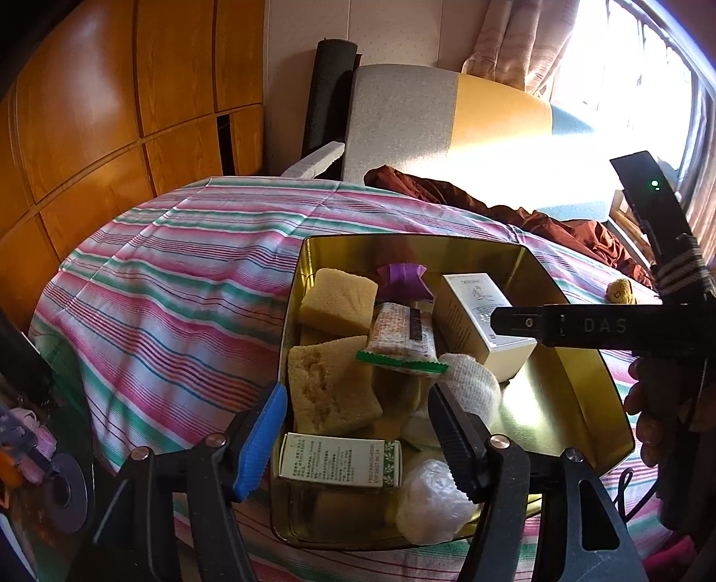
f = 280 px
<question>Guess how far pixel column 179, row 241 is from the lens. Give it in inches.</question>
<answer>14.7 inches</answer>
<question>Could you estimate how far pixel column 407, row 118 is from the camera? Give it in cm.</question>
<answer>77.9 centimeters</answer>
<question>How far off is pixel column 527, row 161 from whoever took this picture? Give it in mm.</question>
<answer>737 millimeters</answer>
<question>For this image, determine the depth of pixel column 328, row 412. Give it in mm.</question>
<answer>170 millimeters</answer>
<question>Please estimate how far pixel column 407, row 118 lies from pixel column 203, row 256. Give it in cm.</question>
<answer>84.5 centimeters</answer>
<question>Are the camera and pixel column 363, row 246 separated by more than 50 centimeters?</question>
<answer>no</answer>
